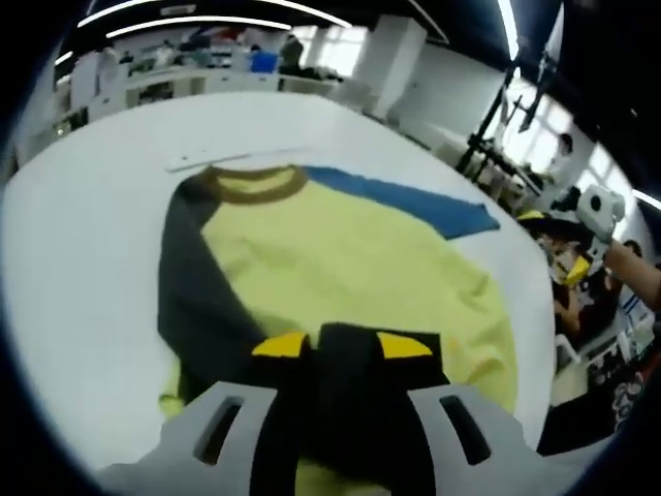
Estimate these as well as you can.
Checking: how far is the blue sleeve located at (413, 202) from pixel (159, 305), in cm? 34.8 centimetres.
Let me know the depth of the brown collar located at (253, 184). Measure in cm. 23.3 centimetres.
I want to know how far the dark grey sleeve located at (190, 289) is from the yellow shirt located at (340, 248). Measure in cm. 13.3 centimetres.
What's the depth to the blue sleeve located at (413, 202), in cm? 33.4 centimetres.
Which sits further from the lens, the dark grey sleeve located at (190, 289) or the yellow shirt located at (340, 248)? The yellow shirt.
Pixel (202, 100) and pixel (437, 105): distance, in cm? 446.7 centimetres.
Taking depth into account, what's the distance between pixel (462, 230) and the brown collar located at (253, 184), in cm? 31.8 centimetres.
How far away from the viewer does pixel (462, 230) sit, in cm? 32.2 centimetres.
